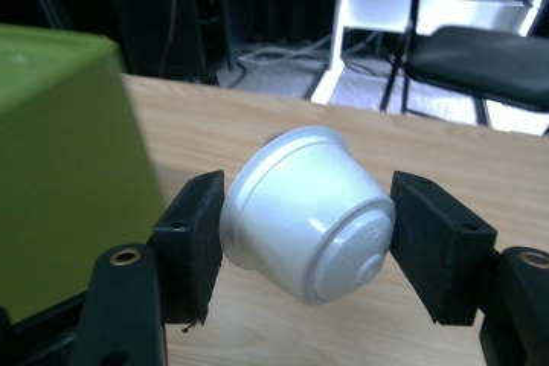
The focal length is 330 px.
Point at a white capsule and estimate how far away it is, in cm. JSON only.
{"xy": [310, 224], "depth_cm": 8.2}
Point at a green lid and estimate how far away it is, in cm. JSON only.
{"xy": [34, 160], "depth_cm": 11.7}
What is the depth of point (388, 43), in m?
1.85
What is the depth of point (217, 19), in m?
1.58
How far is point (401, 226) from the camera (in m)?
0.09
